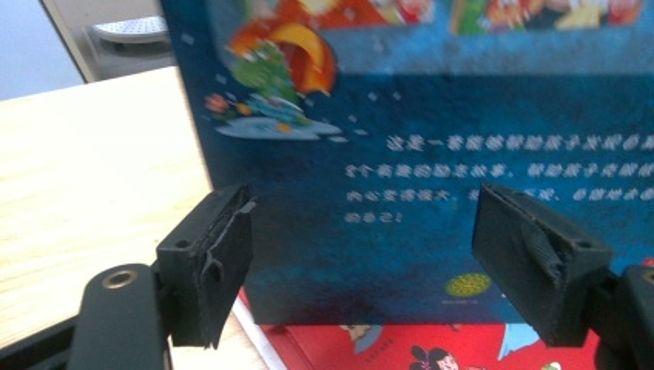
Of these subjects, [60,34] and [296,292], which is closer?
[296,292]

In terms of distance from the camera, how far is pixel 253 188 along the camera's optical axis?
95mm

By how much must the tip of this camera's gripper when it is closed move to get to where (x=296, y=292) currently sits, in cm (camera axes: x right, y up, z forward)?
(-2.4, -4.2, 3.7)

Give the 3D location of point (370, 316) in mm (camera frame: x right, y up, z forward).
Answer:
(22, -66, 166)

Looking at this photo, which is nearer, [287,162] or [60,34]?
[287,162]

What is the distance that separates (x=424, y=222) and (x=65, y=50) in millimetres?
1495

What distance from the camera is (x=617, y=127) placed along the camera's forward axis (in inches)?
3.94

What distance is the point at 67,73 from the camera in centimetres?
120.9

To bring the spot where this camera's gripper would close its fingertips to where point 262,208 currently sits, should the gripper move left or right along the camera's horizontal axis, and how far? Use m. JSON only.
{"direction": "left", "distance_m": 0.030}

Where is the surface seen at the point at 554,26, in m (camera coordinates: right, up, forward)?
(0.058, 0.040, 0.083)

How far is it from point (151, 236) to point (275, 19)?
208 millimetres

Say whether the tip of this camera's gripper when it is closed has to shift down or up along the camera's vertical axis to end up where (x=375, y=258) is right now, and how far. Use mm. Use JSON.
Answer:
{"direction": "down", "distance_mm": 24}

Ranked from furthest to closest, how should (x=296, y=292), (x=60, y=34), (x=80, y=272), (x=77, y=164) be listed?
(x=60, y=34) > (x=77, y=164) > (x=80, y=272) > (x=296, y=292)

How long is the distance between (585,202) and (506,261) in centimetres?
3.6

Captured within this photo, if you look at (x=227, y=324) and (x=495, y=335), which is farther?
(x=227, y=324)

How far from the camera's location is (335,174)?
0.112 meters

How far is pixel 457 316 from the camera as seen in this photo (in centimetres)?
16.6

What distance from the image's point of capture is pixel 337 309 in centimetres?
16.2

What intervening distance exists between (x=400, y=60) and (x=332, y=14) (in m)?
0.021

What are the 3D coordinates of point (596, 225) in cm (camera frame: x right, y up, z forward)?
(8.6, -1.3, 10.5)

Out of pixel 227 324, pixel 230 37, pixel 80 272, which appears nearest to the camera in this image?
pixel 230 37

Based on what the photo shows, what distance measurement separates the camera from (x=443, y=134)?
0.102 meters

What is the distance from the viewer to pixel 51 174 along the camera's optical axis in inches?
11.01

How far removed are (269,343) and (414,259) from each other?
0.096m

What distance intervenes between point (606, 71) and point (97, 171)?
333 millimetres

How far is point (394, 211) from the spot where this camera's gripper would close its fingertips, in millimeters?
17

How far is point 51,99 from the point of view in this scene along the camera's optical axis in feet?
1.177
